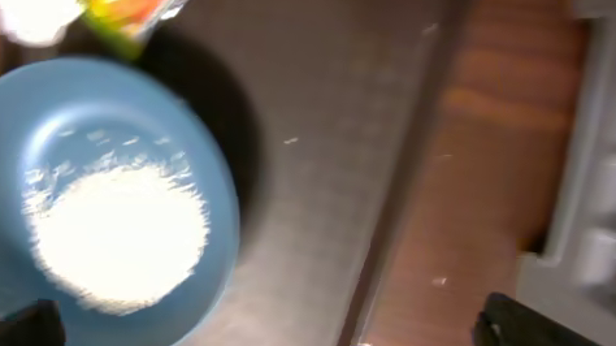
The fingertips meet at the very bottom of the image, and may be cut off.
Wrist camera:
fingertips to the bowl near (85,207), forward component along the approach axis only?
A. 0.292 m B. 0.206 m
B. 0.206 m
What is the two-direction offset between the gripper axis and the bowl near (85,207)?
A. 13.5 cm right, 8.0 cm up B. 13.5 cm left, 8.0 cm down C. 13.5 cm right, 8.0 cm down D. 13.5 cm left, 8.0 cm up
B. 13.5 cm left, 8.0 cm down
